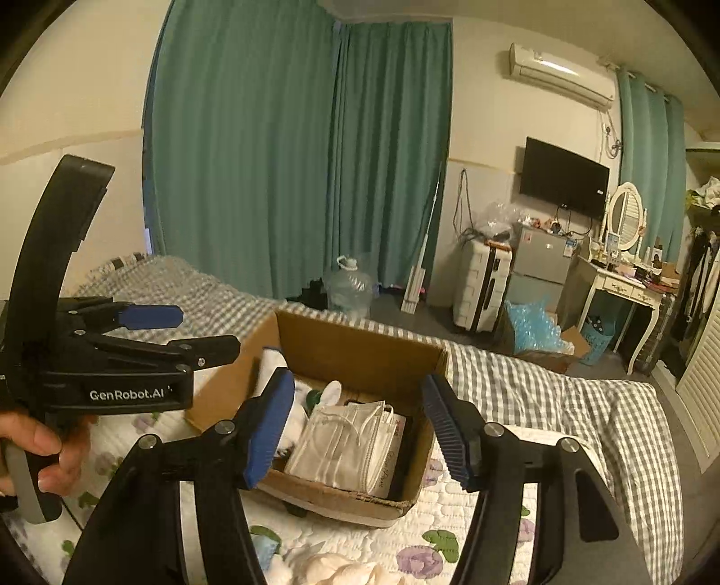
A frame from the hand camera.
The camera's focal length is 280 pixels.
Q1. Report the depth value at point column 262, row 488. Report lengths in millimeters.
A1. 218 millimeters.

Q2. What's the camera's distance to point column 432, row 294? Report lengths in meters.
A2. 2.191 meters.

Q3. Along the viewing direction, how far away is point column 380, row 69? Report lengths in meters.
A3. 1.632 meters.

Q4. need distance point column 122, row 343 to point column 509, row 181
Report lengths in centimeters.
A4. 214.0 centimeters.

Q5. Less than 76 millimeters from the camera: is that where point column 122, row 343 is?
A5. No.

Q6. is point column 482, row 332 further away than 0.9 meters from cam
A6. Yes.

